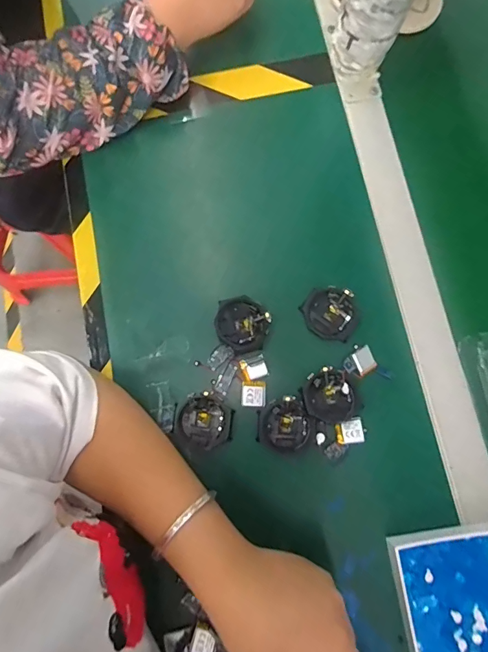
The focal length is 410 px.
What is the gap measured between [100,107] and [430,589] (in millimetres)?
526

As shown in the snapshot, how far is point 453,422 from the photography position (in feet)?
1.222

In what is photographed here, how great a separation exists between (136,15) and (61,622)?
18.54 inches

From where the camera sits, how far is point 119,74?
0.390 m

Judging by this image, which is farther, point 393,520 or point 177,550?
point 393,520

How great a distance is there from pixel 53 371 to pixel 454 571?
0.365 metres

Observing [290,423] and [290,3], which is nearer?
[290,423]

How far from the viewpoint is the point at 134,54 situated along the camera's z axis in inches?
15.04

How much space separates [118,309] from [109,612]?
0.810 feet

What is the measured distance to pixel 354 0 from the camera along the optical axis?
14.22 inches

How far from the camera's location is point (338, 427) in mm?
372

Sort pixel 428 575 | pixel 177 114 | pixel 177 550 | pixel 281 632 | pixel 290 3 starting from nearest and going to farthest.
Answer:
pixel 281 632, pixel 177 550, pixel 428 575, pixel 177 114, pixel 290 3

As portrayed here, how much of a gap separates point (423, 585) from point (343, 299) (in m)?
0.254

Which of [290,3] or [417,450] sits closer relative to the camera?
[417,450]

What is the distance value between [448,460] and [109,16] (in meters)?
0.509

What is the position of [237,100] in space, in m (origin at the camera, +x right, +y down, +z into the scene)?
(-0.007, -0.244, 0.447)

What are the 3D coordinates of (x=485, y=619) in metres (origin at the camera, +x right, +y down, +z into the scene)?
(0.199, 0.241, 0.339)

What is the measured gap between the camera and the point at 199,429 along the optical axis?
0.376 m

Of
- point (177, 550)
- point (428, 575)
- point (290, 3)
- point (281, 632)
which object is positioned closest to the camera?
point (281, 632)

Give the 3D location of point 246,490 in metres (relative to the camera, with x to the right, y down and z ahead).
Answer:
(0.003, 0.145, 0.363)

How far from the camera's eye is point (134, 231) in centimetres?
42.4

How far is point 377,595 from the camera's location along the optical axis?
35.1 centimetres

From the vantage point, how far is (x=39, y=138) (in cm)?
39.1
